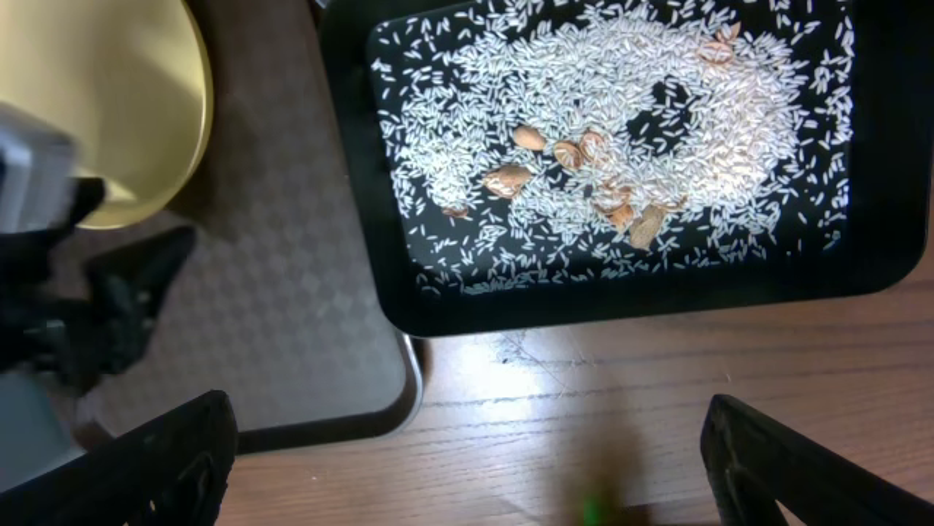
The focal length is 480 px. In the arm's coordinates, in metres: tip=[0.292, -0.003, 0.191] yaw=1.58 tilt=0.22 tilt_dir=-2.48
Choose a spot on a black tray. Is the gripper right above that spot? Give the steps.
Black tray: at (877, 253)
Where the gripper would land: (509, 236)
Error right in the image ≈ 0.195 m
Error up in the image ≈ -0.001 m
Image right, in the arm's axes = (cos(yaw), sin(yaw)) = (cos(1.58), sin(1.58)) = (-0.009, 1.000)
Image up, in the arm's axes = (-sin(yaw), cos(yaw)) = (-1.000, -0.009)
Move = error right × image right + error up × image up = 0.195 × (-0.009, 1.000) + (-0.001) × (-1.000, -0.009) = (-0.001, 0.195) m
New position = tip + move = (0.292, -0.003) + (-0.001, 0.195) = (0.291, 0.192) m
Distance to move = √((-0.001)² + 0.195²) = 0.195 m
Lined up (within 0.02 m)? 0.195 ≥ 0.02, so no
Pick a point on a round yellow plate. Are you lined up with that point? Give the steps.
Round yellow plate: at (105, 67)
Where the gripper would land: (509, 236)
Error right in the image ≈ -0.256 m
Error up in the image ≈ 0.100 m
Image right, in the arm's axes = (cos(yaw), sin(yaw)) = (cos(1.58), sin(1.58)) = (-0.009, 1.000)
Image up, in the arm's axes = (-sin(yaw), cos(yaw)) = (-1.000, -0.009)
Move = error right × image right + error up × image up = -0.256 × (-0.009, 1.000) + 0.100 × (-1.000, -0.009) = (-0.098, -0.257) m
New position = tip + move = (0.292, -0.003) + (-0.098, -0.257) = (0.194, -0.260) m
Distance to move = √((-0.098)² + (-0.257)²) = 0.275 m
Lined up (within 0.02 m)? 0.275 ≥ 0.02, so no
